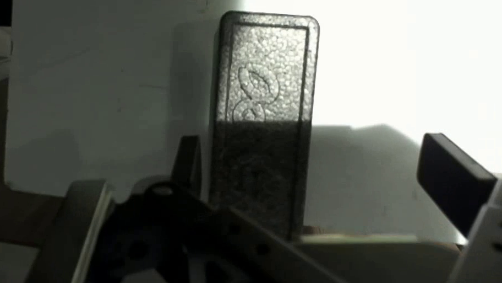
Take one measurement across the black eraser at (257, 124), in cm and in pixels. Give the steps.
True size ≈ 5.6 cm
Edges: (210, 120), (311, 129)
Apparent size = √((311 − 210)² + (129 − 120)²) = 101 px
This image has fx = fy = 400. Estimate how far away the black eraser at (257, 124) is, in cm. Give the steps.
Distance from the camera = focal length × true size / apparent size = 400 × 5.6 / 101 = 22.2 cm
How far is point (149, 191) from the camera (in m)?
0.112
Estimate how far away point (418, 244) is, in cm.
9.5
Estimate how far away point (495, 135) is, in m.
0.223
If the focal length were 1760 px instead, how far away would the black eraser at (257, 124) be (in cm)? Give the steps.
Distance from the camera = focal length × true size / apparent size = 1760 × 5.6 / 101 = 97.6 cm
